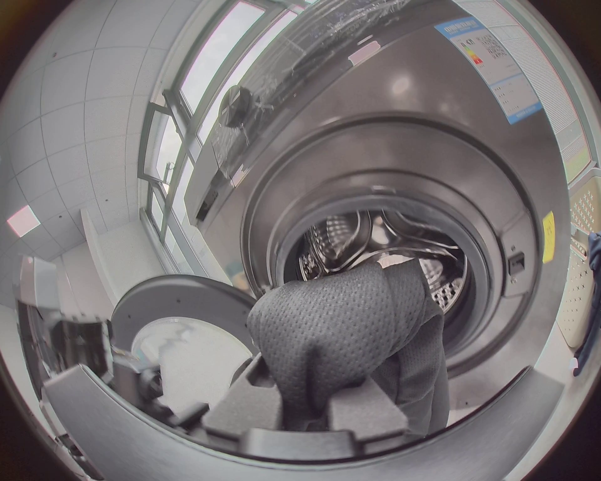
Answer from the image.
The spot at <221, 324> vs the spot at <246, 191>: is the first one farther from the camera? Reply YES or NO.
YES
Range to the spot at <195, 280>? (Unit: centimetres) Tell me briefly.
Looks like 27.0 cm.
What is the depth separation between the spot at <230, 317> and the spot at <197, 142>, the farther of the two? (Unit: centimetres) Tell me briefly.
Looks like 104.6 cm.
